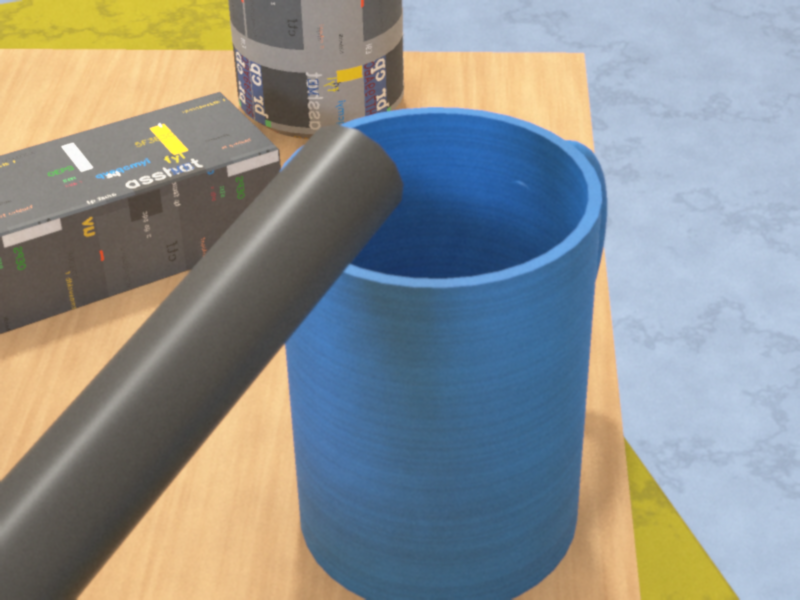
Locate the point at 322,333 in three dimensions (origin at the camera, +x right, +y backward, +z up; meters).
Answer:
(-0.017, -0.328, -0.008)

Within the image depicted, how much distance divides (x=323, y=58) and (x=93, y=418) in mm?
313

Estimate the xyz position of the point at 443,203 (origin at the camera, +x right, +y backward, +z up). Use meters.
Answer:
(0.011, -0.382, 0.025)

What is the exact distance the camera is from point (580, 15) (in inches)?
90.53

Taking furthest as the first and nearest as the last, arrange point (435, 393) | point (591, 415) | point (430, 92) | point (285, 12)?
point (430, 92) > point (285, 12) > point (591, 415) > point (435, 393)

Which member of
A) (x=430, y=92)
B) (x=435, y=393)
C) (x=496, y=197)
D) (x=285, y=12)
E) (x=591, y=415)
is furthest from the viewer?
(x=430, y=92)

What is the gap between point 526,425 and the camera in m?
0.338

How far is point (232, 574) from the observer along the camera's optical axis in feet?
1.254

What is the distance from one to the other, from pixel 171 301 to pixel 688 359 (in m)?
1.414

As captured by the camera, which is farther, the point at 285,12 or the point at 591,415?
the point at 285,12

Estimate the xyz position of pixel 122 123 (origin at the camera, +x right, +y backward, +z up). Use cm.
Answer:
(-9.5, -49.7, 6.0)

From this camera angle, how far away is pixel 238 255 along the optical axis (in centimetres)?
25.9

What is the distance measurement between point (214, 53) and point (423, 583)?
1.043 ft

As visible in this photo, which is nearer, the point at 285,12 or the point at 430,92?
the point at 285,12

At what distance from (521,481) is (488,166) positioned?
8.1 centimetres

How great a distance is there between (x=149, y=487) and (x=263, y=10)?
316 mm

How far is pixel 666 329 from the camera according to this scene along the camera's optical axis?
1664 millimetres

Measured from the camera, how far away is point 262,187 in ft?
1.600

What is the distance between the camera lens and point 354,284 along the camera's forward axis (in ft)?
1.025

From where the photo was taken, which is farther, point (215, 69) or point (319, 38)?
point (215, 69)

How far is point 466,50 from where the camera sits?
2.213 meters

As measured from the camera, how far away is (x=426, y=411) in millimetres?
329
